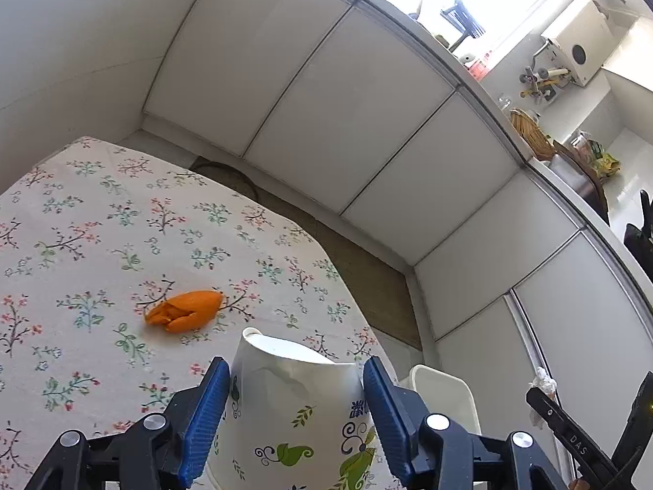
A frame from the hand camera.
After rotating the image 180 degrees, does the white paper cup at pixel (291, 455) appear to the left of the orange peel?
yes

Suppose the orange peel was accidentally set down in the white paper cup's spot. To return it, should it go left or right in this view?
left

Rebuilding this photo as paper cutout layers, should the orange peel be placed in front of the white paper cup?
no

